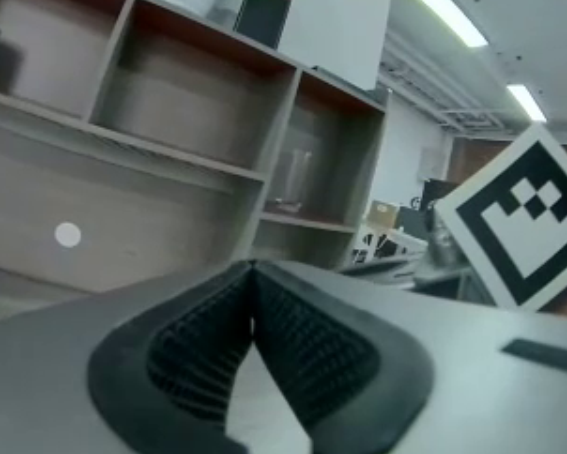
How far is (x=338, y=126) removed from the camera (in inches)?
26.81

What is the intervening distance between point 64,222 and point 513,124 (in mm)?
5738

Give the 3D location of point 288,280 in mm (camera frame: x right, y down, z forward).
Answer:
(2, 19, 105)

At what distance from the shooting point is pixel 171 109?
18.81 inches

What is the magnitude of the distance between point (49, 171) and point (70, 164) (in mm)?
42

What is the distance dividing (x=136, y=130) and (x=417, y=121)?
4.935m

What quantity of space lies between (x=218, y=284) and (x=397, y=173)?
15.852ft

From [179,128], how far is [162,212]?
17.3cm

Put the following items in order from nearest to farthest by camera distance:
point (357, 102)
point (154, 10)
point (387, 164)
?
1. point (154, 10)
2. point (357, 102)
3. point (387, 164)

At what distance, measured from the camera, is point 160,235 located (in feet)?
1.825

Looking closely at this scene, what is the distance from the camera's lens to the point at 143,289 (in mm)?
91

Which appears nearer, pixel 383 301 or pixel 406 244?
pixel 383 301

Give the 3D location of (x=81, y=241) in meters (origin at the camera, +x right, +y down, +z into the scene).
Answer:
(-0.380, 0.051, 0.484)

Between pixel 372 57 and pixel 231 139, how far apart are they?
1.555 feet

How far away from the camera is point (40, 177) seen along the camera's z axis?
0.404 m

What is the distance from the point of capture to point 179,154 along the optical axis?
394 mm

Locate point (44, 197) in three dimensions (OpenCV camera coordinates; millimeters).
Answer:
(-432, -21, 421)

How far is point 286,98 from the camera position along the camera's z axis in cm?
45.9

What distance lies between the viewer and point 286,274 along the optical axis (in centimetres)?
10.9

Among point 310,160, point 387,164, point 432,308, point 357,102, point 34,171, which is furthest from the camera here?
point 387,164

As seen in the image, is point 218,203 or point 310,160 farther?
point 310,160

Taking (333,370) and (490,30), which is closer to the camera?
(333,370)

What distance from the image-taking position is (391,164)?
4355mm
